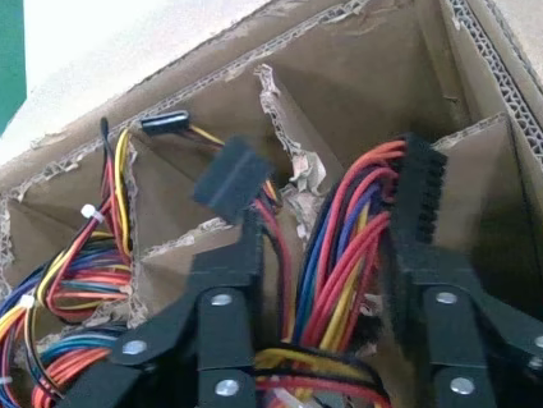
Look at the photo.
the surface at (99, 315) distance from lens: 248 mm.
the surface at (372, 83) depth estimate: 281 mm.
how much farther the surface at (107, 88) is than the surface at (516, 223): 39 mm.
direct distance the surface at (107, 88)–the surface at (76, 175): 50 mm.
